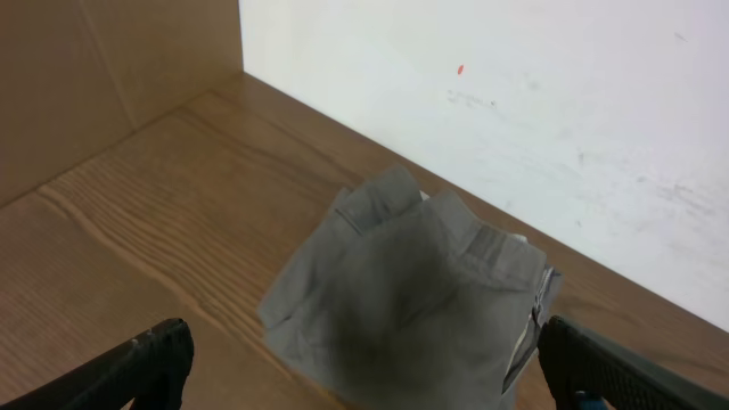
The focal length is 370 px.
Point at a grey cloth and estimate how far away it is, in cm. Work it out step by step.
Position in the image: (403, 308)
Endpoints: (306, 240), (521, 369)
Size in the image = sqrt((521 - 306)^2 + (369 - 240)^2) = 251 px
True size ≈ 25.3 cm
Distance = focal length * true size / size in the image = 370 * 25.3 / 251 = 37.3 cm
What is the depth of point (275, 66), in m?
0.610
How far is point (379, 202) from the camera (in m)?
0.441
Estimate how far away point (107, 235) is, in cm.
41.4
